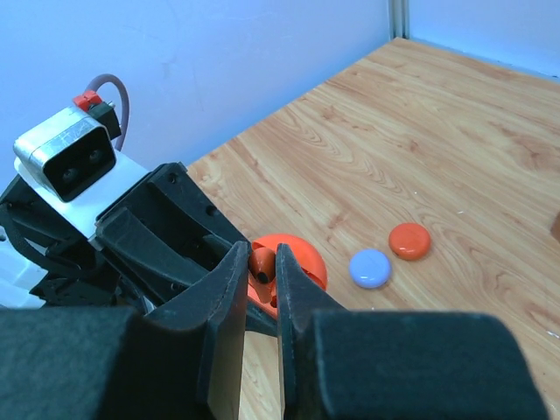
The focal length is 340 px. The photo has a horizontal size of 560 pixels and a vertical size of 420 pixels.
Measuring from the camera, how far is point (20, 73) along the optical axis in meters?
0.502

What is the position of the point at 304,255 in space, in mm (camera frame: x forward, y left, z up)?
(173, -13, -24)

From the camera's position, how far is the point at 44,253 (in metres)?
0.280

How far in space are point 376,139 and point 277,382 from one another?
1.327 ft

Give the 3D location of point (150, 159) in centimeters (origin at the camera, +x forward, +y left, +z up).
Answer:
(67.6, 25.2, 9.6)

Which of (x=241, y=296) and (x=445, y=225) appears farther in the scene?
(x=445, y=225)

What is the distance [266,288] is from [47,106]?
0.569 metres

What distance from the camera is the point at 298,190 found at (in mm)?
553

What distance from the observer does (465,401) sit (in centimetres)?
2.9

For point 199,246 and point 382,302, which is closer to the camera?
point 199,246

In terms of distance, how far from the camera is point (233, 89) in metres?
0.681

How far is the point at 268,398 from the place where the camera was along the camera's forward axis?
1.195 feet

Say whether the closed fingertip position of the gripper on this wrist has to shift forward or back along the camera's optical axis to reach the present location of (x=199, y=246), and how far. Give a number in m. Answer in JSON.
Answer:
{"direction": "forward", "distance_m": 0.072}

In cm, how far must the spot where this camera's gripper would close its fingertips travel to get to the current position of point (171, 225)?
9.2

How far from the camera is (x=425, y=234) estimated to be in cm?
41.1

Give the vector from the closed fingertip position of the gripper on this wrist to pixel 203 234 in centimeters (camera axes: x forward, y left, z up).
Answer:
(7.1, 4.1, 0.2)

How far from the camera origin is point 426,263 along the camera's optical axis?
409 mm

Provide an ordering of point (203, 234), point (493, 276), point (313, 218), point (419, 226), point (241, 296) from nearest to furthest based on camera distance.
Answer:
point (241, 296) → point (203, 234) → point (493, 276) → point (419, 226) → point (313, 218)

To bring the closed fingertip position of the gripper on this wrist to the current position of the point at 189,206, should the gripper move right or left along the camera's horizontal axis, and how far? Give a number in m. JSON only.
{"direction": "left", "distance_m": 0.050}

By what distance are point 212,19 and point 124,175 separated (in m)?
0.481

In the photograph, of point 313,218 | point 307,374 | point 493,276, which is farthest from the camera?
point 313,218

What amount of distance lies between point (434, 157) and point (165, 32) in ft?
1.577

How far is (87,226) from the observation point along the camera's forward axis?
0.207 metres

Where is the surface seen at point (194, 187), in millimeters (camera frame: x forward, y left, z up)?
(223, 54, 13)

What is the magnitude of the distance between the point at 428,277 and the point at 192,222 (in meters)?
0.301

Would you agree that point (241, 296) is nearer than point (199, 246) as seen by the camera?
Yes

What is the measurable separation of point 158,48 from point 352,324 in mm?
645
